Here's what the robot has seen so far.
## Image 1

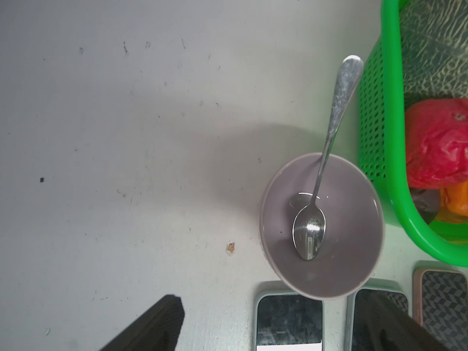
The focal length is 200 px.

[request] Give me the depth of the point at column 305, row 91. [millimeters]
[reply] 249 millimetres
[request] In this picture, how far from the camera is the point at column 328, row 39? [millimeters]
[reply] 263 millimetres
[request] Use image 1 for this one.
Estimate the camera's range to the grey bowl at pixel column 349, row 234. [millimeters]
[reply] 182 millimetres
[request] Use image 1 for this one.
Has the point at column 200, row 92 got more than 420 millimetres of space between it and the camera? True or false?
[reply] False
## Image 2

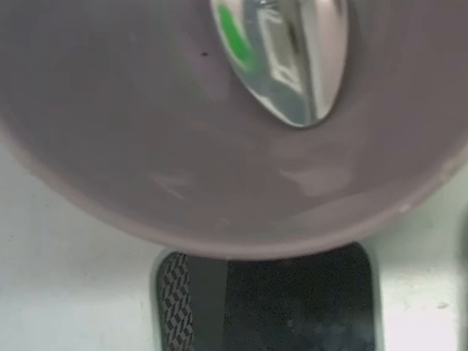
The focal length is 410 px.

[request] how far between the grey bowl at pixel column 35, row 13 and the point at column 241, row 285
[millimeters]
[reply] 95 millimetres
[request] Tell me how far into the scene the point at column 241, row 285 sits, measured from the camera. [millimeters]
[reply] 144 millimetres
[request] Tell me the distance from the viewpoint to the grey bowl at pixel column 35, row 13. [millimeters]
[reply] 93 millimetres
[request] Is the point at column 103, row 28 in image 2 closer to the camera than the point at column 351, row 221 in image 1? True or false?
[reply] True
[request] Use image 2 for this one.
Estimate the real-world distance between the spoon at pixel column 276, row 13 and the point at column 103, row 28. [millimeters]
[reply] 44 millimetres
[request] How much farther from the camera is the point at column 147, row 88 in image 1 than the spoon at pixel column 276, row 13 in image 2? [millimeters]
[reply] 135 millimetres
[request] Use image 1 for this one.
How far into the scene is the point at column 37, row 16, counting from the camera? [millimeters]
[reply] 238 millimetres
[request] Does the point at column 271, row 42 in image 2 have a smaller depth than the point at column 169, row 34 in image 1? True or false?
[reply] True
